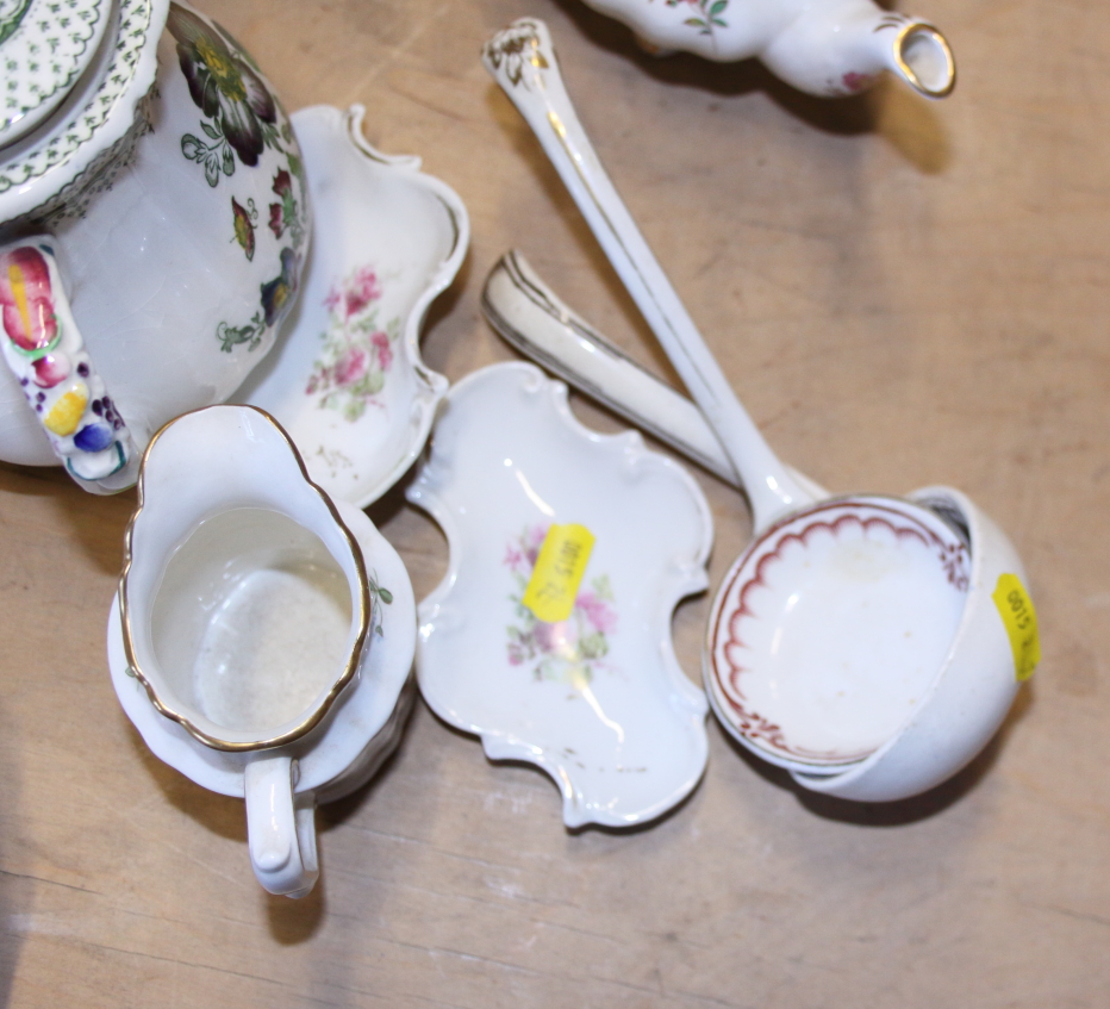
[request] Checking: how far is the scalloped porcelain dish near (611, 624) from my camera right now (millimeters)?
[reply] I'd estimate 359 mm.
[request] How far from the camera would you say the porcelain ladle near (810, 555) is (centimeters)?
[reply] Roughly 35.8 cm from the viewpoint.
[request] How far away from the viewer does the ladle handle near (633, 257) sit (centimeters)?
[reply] The camera is 35.2 cm from the ladle handle near (633, 257).
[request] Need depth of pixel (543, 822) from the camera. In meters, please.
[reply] Approximately 0.347 m.
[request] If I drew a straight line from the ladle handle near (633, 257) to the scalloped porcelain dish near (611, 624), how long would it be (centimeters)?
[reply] About 8.2 cm apart.
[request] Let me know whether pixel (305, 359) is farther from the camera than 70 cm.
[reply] no
